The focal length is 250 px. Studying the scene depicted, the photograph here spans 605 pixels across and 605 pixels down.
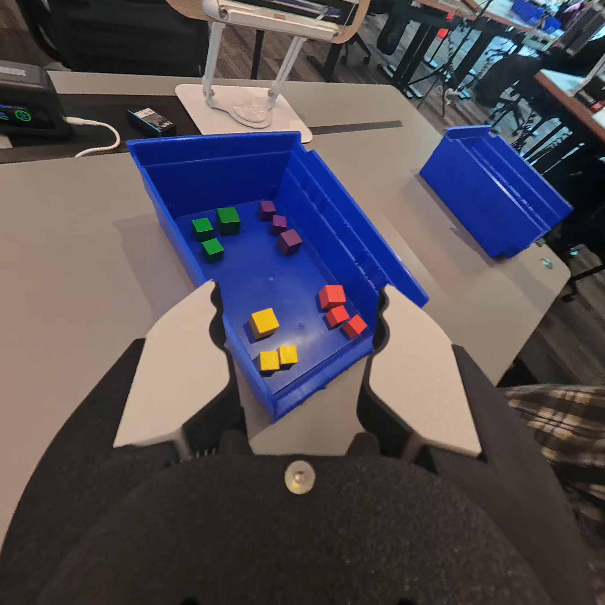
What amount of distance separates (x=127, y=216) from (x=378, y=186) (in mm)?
460

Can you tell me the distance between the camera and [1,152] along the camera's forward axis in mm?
299

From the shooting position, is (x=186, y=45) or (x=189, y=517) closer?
(x=189, y=517)

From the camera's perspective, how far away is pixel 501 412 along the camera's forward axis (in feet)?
0.22

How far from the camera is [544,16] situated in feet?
9.42

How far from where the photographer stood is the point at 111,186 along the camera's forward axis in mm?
329

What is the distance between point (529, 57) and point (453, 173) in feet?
13.81

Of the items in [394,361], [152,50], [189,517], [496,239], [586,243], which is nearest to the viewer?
[189,517]

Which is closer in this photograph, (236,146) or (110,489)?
(110,489)

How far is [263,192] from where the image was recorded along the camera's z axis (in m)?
0.40

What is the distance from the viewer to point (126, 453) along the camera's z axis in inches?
2.20

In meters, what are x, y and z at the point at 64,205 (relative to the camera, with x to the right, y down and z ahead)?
(-0.279, -0.114, 0.298)

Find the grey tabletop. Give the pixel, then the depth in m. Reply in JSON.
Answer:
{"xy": [65, 245], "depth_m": 0.280}

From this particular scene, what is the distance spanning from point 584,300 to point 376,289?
9.625ft

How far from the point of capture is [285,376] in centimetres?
29.9

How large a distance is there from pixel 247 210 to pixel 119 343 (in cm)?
24.6

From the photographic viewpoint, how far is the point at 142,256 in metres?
0.30

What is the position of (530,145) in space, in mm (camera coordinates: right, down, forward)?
(3072, -2117, 3421)
